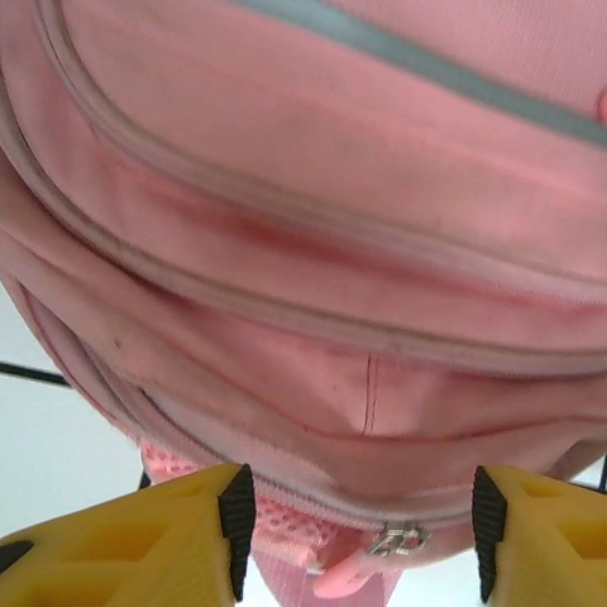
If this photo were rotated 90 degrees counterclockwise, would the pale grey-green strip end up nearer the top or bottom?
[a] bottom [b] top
b
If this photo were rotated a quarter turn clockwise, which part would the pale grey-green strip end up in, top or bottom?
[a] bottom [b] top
a
